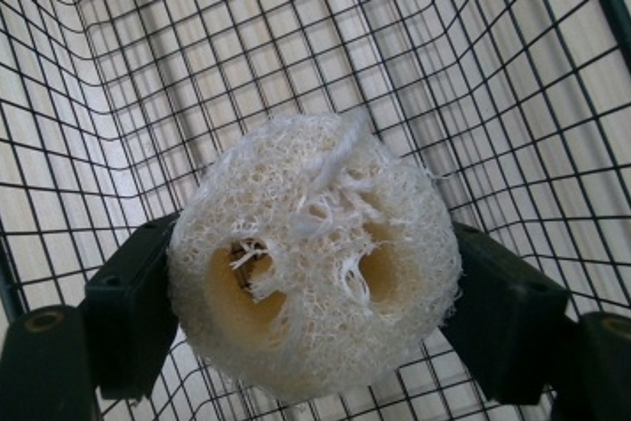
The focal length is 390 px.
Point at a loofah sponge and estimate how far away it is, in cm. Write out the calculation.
Pixel: (315, 255)
Opposite edges: (213, 364), (404, 162)
Apparent size = sqrt((404 - 213)^2 + (364 - 162)^2) = 278 px
Actual size: about 5.6 cm
Distance = focal length * actual size / apparent size = 390 * 5.6 / 278 = 7.9 cm
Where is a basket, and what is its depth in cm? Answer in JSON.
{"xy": [101, 92], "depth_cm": 17.1}
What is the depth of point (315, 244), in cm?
7.3
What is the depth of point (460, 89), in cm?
15.2
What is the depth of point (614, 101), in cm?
14.4
